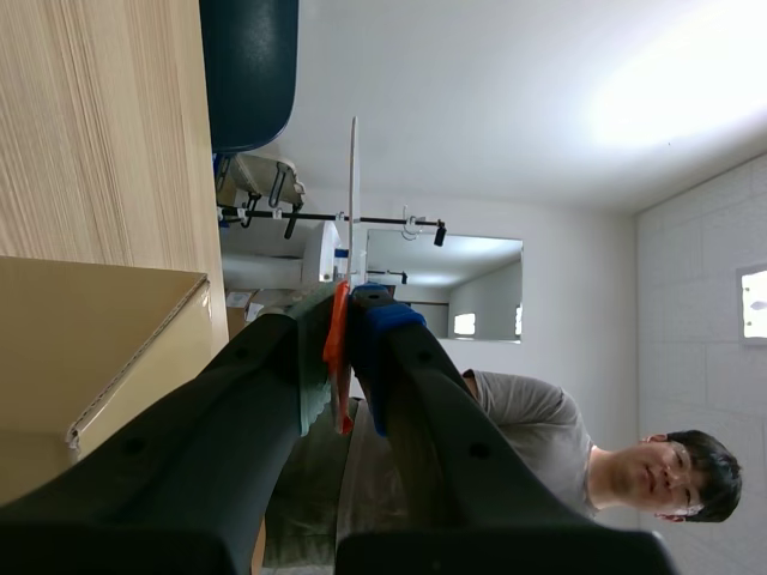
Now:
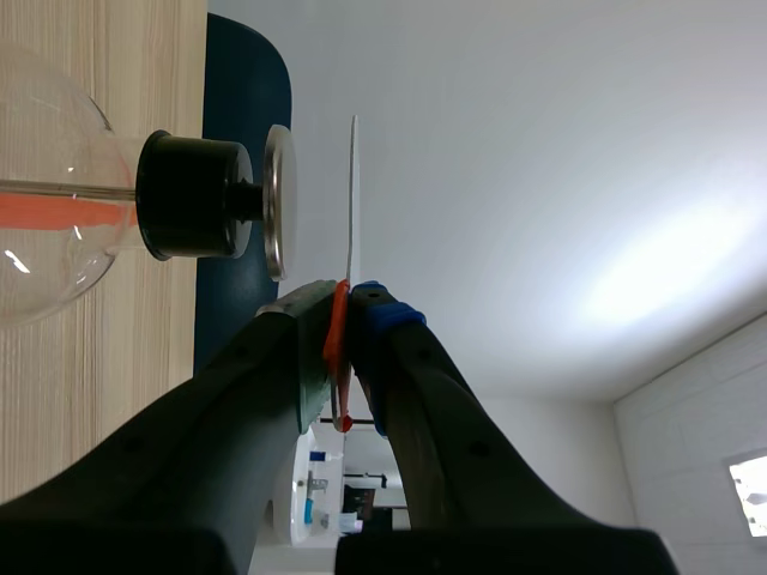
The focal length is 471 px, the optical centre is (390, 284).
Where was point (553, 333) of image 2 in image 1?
[589, 136]
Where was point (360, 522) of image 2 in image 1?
hidden
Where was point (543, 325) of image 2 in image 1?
[580, 126]
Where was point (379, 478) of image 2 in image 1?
[399, 275]
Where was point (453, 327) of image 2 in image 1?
[483, 127]
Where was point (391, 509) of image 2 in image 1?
[410, 303]
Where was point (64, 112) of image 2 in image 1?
out of view
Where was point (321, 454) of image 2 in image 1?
[345, 251]
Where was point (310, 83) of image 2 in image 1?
out of view
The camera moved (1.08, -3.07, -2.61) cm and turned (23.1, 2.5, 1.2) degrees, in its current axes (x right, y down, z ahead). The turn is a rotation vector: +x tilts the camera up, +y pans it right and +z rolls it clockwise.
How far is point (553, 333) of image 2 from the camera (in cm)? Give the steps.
In image 1: (589, 136)
Lens distortion: small
With the camera's turn undone = (589, 136) rotated by (-23.1, -2.5, -1.2) degrees = (556, 328)
Shift in y = 328 - 333 = -5 px, too small to triangulate
Depth ≈ 195.7 cm
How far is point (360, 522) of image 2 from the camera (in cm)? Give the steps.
In image 1: hidden, so can't triangulate
Depth ≈ 246.6 cm
